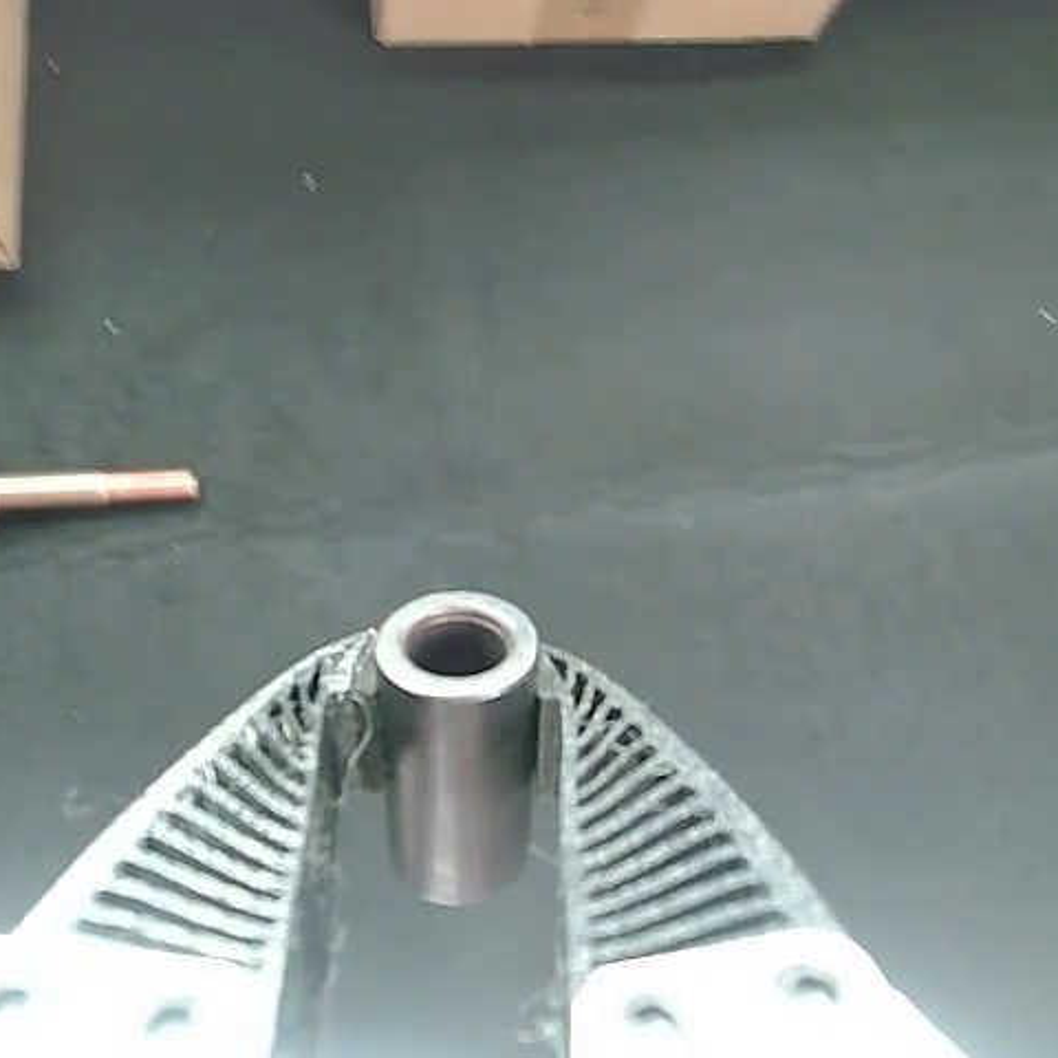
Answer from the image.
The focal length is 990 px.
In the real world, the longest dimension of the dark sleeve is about 4.4 cm.
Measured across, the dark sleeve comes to 2.1 cm.
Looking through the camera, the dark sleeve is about 12.8 cm away.
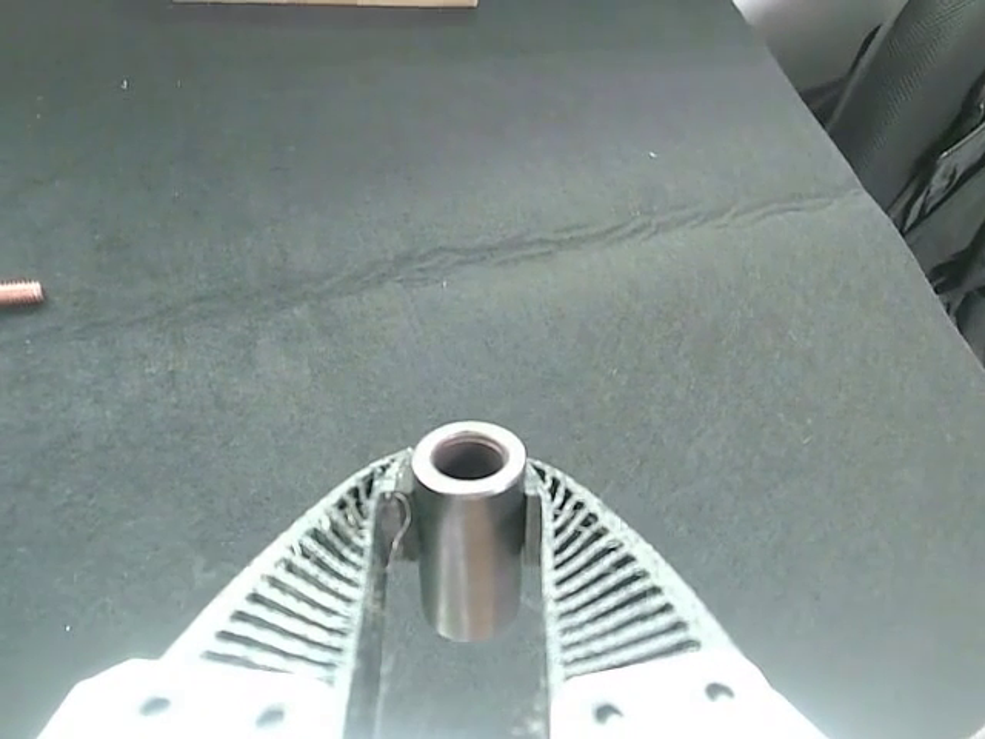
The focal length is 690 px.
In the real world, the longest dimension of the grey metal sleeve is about 4.3 cm.
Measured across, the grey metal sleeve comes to 1.9 cm.
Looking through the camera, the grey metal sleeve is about 12.2 cm away.
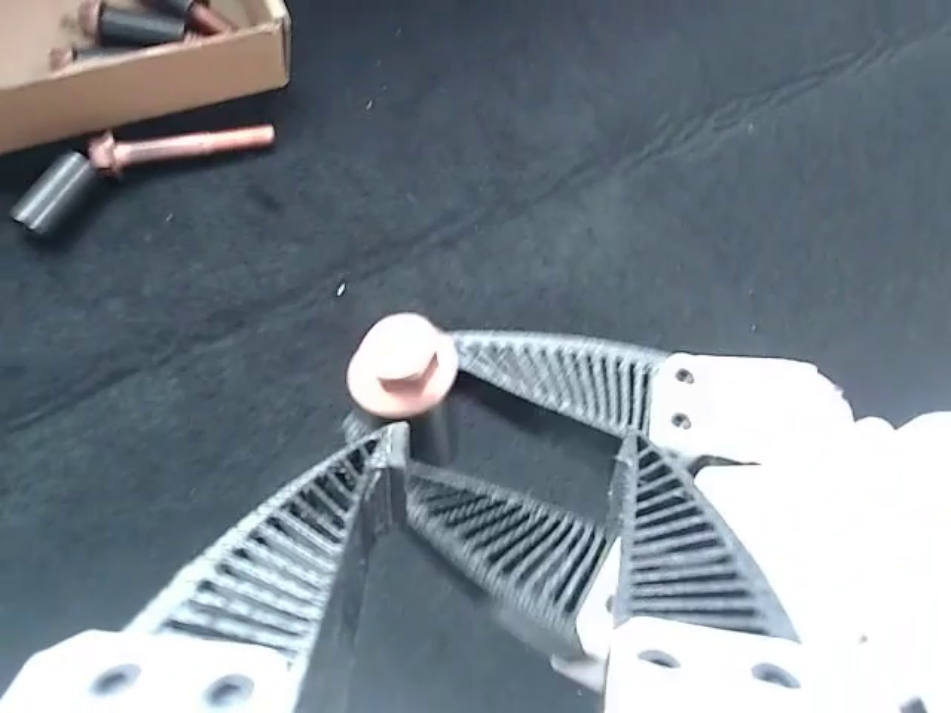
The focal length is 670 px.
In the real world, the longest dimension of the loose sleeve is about 3.8 cm.
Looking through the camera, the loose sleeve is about 27.4 cm away.
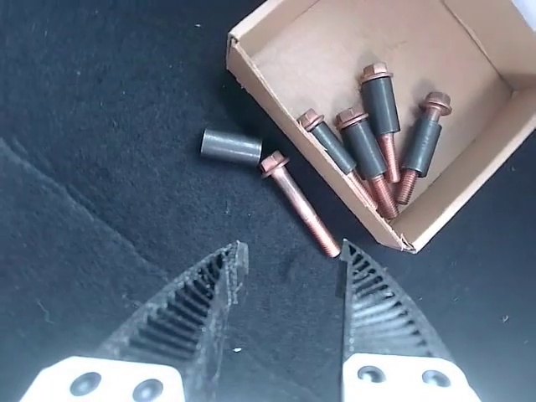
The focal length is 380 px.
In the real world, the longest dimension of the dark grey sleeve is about 3.5 cm.
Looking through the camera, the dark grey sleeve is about 22.0 cm away.
